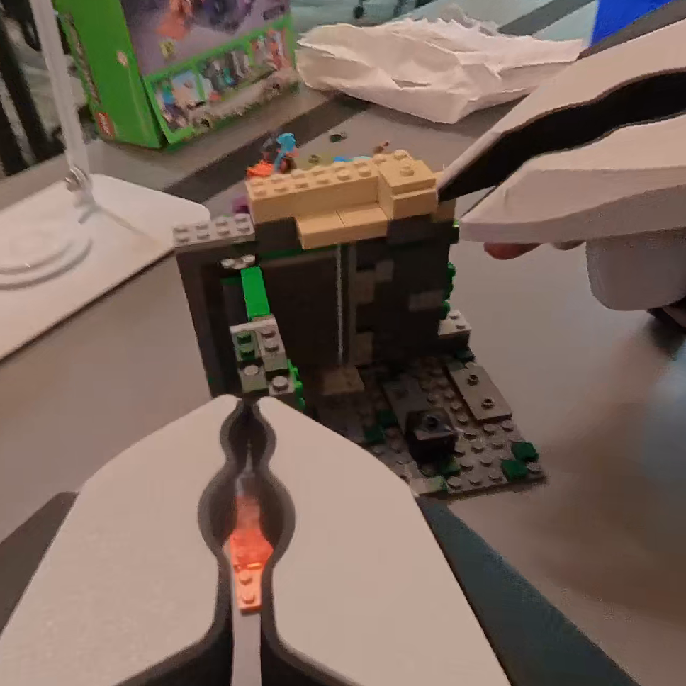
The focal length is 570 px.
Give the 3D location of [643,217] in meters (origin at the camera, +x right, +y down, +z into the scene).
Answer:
(0.072, -0.028, 0.163)

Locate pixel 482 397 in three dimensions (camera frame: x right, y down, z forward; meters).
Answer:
(0.059, 0.027, 0.267)

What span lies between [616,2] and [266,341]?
555 millimetres

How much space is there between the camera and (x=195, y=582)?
72 mm

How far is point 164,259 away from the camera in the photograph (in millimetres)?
383

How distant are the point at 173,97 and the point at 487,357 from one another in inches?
14.58

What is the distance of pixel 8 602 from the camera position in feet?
0.209

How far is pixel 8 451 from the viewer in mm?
250

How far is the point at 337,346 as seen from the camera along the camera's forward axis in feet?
0.901

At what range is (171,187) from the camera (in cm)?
47.0

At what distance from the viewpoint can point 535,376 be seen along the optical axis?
0.288 metres

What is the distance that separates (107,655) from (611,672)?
0.060 meters

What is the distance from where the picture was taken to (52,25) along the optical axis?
36.4 cm

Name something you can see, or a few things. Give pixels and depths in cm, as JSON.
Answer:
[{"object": "small orange plate", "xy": [248, 566], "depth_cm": 19.9}, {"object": "half-built lego model", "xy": [340, 309], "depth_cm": 26.2}, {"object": "grey table", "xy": [678, 574], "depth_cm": 20.7}, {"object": "crumpled white bag", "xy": [428, 59], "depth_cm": 55.1}]
